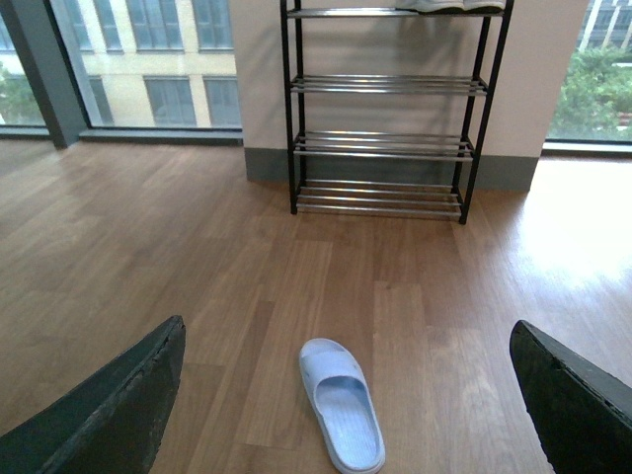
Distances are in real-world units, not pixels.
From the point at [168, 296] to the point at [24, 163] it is 113.8 centimetres.
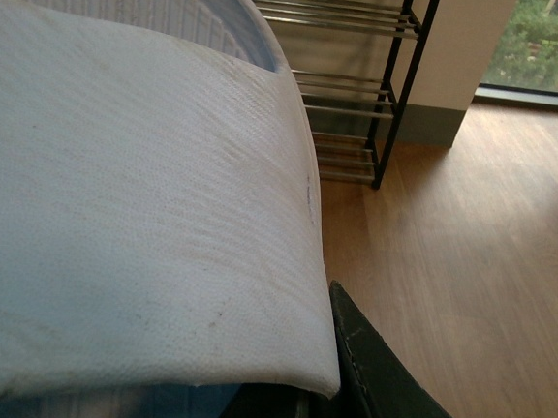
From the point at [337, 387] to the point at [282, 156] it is 4.6 centimetres.
